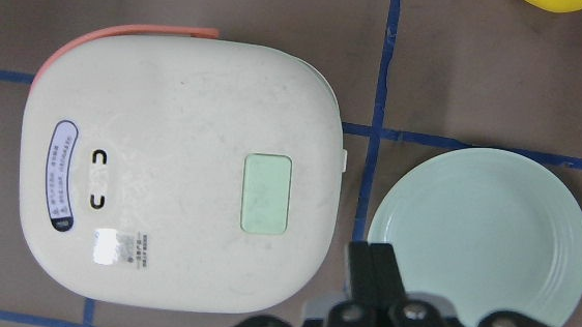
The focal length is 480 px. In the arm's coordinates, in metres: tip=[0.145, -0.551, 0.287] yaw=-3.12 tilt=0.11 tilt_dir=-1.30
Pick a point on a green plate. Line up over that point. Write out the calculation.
Green plate: at (487, 232)
Spot straight below the gripper: (356, 157)
Error right in the image ≈ 0.119 m
Error up in the image ≈ -0.071 m
Image right, in the arm's axes = (cos(yaw), sin(yaw)) = (cos(-3.12), sin(-3.12)) = (-1.000, -0.022)
Image up, in the arm's axes = (-sin(yaw), cos(yaw)) = (0.022, -1.000)
Move = error right × image right + error up × image up = 0.119 × (-1.000, -0.022) + (-0.071) × (0.022, -1.000) = (-0.121, 0.068) m
Goal = tip + move = (0.145, -0.551) + (-0.121, 0.068) = (0.024, -0.483) m
Distance to move = √((-0.121)² + 0.068²) = 0.139 m
Lined up to begin with (within 0.02 m)? 0.139 ≥ 0.02, so no
